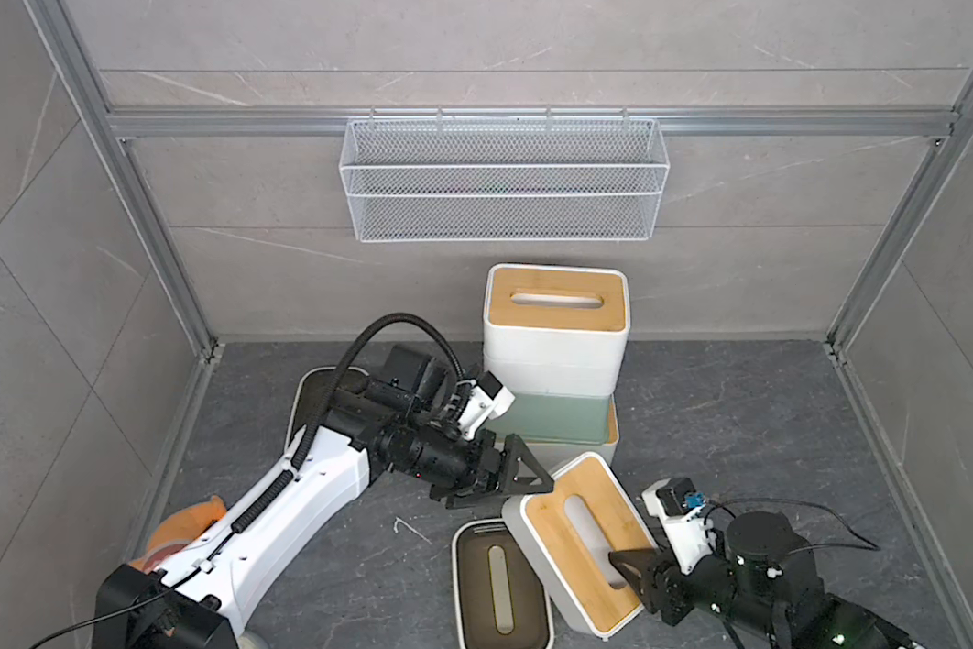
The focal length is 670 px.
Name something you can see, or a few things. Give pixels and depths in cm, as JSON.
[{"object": "white wire mesh basket", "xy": [434, 196], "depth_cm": 100.8}]
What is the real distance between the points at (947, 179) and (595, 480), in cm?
73.3
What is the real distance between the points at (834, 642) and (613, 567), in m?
0.249
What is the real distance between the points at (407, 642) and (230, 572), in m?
0.471
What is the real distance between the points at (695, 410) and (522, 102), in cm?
56.6
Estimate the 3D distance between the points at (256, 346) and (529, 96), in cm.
65.6
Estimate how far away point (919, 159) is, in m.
1.003
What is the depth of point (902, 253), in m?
1.098
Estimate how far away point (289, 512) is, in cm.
50.7
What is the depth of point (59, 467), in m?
0.854
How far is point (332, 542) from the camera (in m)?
0.974
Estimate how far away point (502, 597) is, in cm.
85.6
